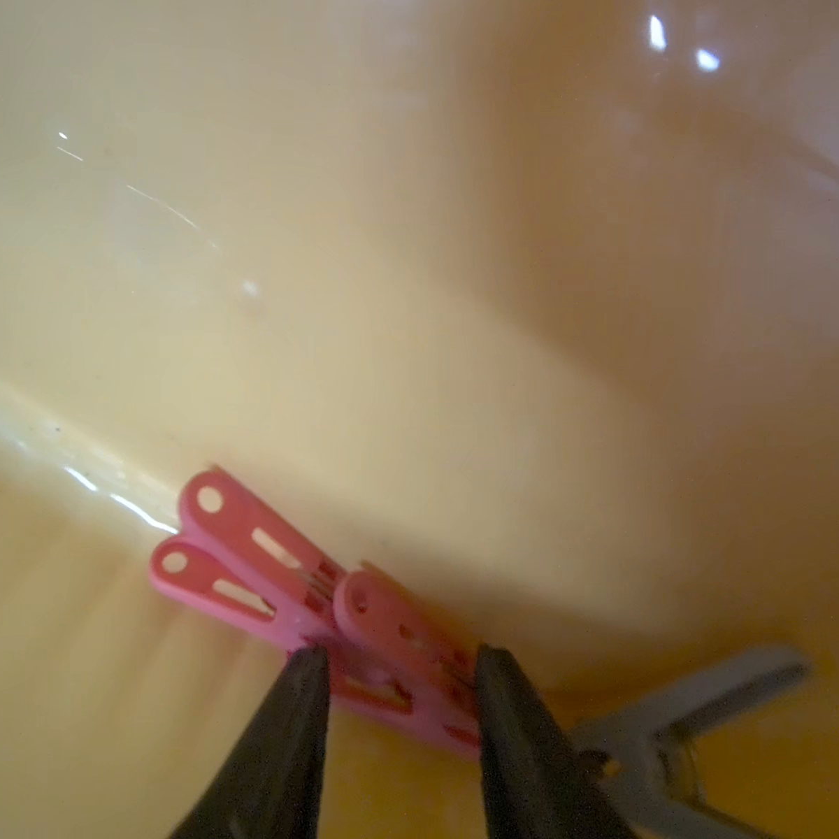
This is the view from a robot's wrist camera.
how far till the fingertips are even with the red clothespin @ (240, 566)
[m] Approx. 0.010 m
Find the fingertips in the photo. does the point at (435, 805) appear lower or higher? Lower
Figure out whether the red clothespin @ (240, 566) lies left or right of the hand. Left
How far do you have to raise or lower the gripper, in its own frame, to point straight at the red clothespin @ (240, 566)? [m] 0.018 m up
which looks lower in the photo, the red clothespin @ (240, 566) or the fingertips The fingertips
